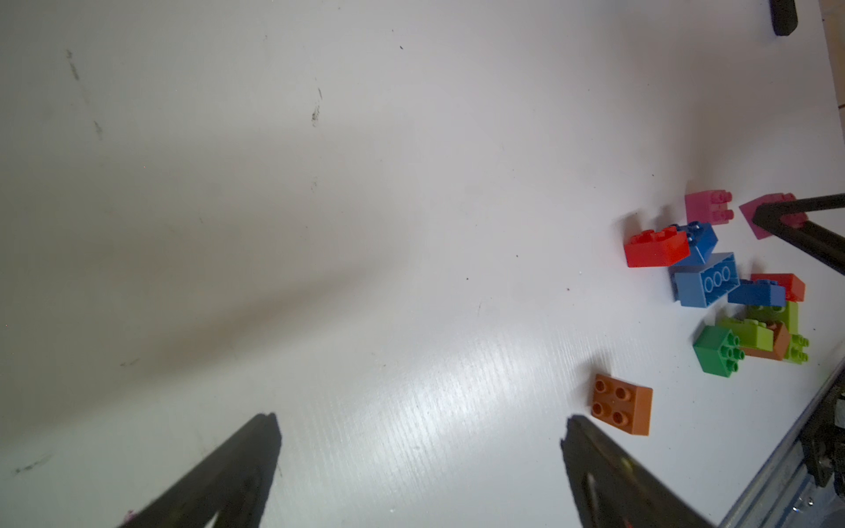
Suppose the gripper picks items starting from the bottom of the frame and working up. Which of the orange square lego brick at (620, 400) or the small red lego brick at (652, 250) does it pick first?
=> the orange square lego brick
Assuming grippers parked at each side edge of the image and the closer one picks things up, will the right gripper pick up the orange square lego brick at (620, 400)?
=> yes
